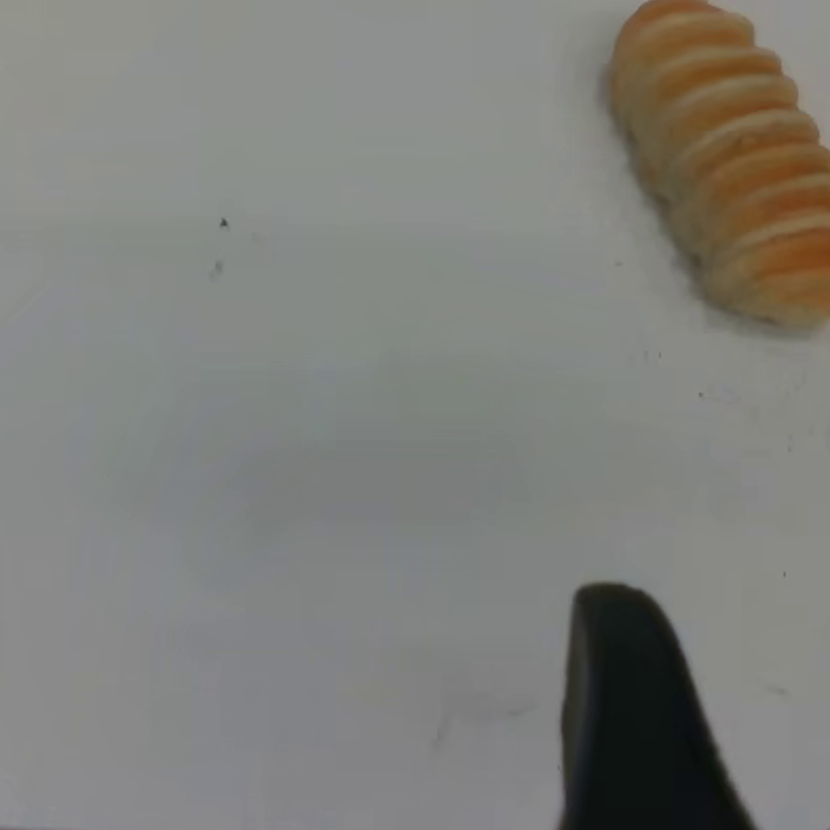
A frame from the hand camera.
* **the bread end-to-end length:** 5.7 inches
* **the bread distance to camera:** 18.5 inches
